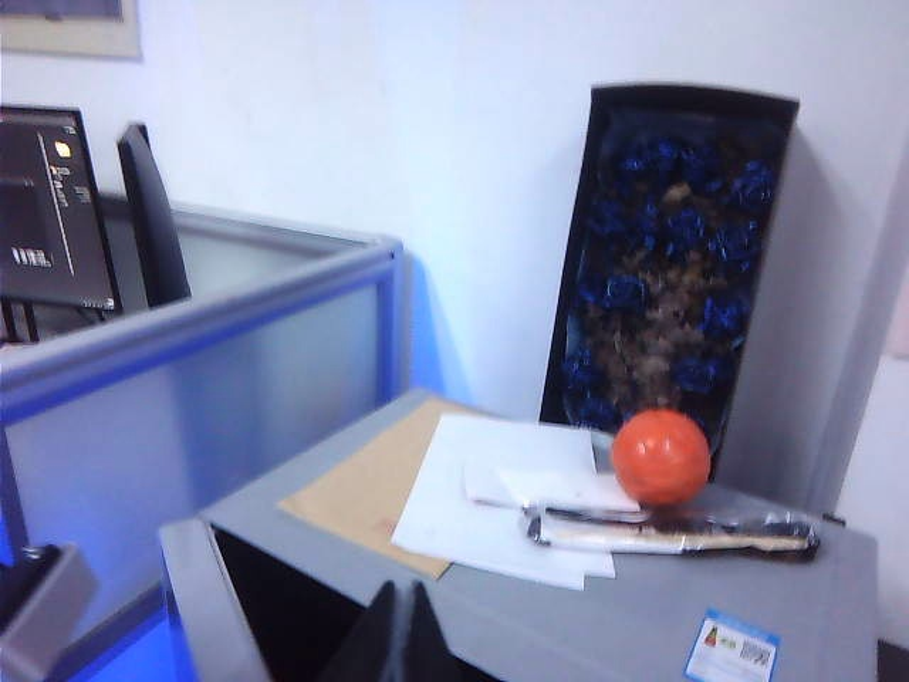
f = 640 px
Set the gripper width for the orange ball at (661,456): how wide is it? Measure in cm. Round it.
7 centimeters
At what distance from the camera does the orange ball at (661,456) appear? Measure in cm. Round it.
50 centimeters
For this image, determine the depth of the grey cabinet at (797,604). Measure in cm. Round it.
44 centimeters
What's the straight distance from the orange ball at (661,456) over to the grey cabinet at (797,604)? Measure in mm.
130 millimeters
